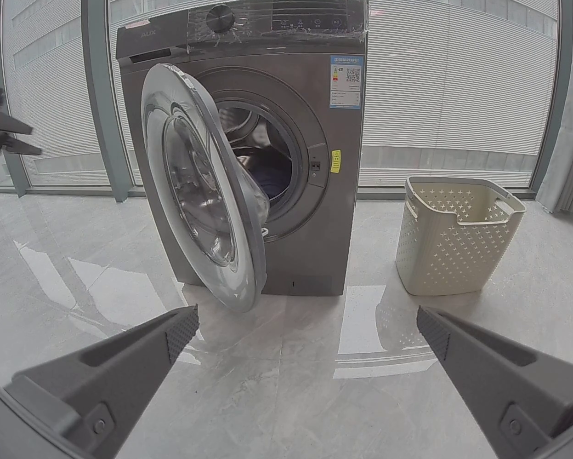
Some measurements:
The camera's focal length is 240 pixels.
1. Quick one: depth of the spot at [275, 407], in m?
0.520 m
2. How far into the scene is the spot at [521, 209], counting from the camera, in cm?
55.1 cm
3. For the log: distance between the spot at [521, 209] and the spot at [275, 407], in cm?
90.4 cm
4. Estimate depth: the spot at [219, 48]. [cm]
39.1 cm
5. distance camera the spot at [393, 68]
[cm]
91.2 cm
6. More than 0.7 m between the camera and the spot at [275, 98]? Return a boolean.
false
